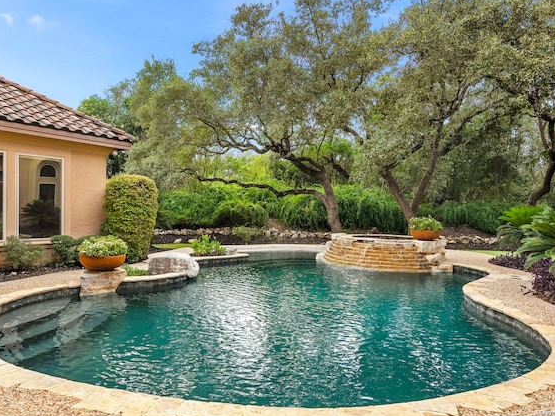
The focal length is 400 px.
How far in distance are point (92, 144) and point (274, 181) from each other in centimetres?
1149

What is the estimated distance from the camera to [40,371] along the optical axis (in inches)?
167

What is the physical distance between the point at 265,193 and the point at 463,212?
31.0ft

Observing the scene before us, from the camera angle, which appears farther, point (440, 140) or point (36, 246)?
point (440, 140)

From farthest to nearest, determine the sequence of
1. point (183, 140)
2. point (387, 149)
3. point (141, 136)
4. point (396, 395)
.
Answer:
1. point (141, 136)
2. point (183, 140)
3. point (387, 149)
4. point (396, 395)

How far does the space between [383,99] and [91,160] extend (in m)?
11.3

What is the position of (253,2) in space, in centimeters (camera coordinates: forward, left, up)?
(1673, 102, 861)

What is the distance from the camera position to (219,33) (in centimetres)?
1687

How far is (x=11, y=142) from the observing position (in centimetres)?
911

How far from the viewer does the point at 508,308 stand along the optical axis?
21.8 feet

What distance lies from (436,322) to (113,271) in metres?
6.14

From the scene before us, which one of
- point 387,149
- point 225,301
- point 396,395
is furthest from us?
point 387,149

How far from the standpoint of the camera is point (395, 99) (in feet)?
52.8

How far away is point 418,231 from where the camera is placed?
1246 cm

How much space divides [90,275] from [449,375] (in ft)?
21.3

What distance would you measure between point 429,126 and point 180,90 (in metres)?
9.33

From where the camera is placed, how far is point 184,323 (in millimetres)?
6115

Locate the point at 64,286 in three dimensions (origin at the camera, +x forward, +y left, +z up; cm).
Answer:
(751, 409, -151)

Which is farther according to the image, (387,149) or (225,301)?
(387,149)

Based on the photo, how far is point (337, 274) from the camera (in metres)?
11.0

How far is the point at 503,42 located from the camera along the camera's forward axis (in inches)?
538

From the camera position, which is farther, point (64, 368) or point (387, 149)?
point (387, 149)

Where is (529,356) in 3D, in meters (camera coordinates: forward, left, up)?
(5.11, -3.13, -1.85)
